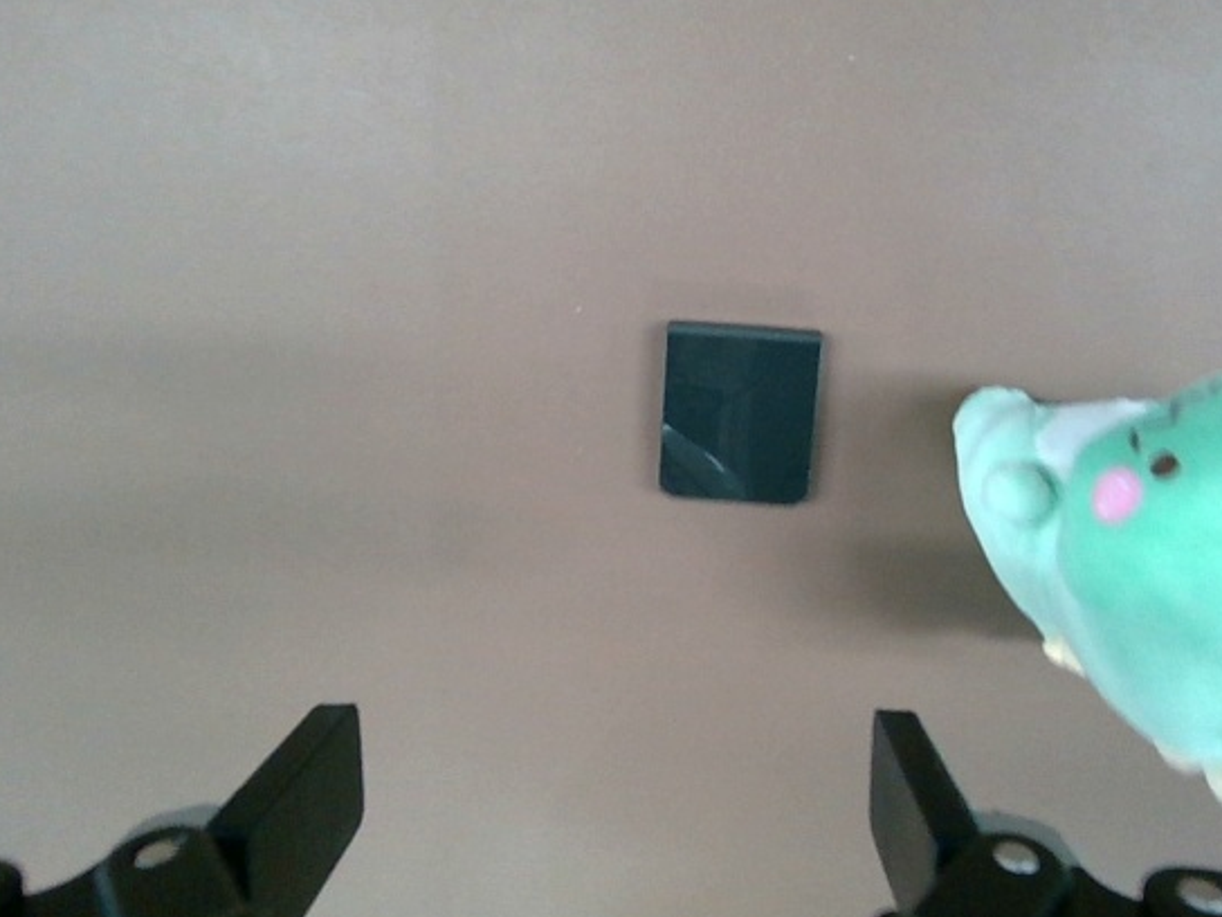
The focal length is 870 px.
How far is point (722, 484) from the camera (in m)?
0.423
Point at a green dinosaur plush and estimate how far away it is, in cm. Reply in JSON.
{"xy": [1193, 545], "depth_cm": 24.7}
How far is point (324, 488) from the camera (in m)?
0.445
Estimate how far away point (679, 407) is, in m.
0.413
